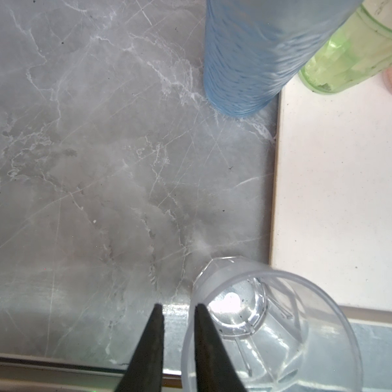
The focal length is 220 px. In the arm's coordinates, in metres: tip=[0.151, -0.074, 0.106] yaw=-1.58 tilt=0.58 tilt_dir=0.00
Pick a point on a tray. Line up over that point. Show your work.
Tray: at (383, 203)
Where the gripper would land: (178, 267)
Offset right in the picture ≈ 0.180 m
Offset up in the picture ≈ 0.050 m
Picture right, in the arm's axes = (cos(yaw), sin(yaw)) = (cos(-1.58), sin(-1.58)) = (-0.009, -1.000)
Picture up, in the arm's axes = (-sin(yaw), cos(yaw)) = (1.000, -0.009)
Move = offset right × picture right + offset up × picture up = 0.180 × (-0.009, -1.000) + 0.050 × (1.000, -0.009) = (0.048, -0.180) m
Target = tip + move = (0.151, -0.074) + (0.048, -0.180) = (0.199, -0.254) m
Distance to move = √(0.048² + (-0.180)²) = 0.186 m
Lined up already (within 0.02 m)? 0.186 ≥ 0.02, so no
